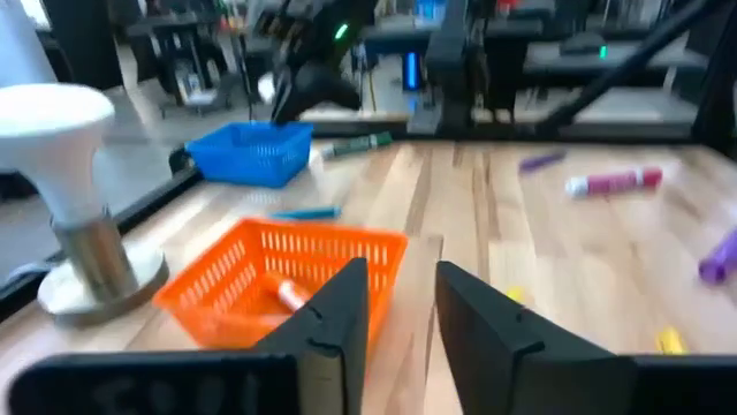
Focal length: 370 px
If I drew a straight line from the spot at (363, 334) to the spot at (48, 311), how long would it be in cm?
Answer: 34.4 cm
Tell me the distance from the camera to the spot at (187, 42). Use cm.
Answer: 388.4 cm
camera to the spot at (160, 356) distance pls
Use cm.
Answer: 3.6 cm
